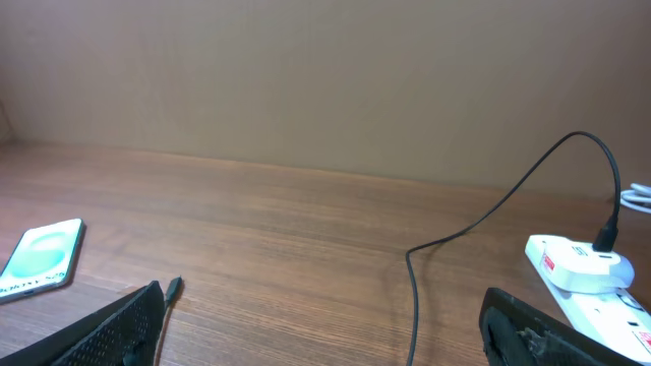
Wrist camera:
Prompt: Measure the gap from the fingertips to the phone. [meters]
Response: Roughly 0.438 meters

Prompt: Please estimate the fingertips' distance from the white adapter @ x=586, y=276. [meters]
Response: Roughly 0.329 meters

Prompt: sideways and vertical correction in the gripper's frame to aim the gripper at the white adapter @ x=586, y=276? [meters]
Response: Right: 0.246 meters and down: 0.135 meters

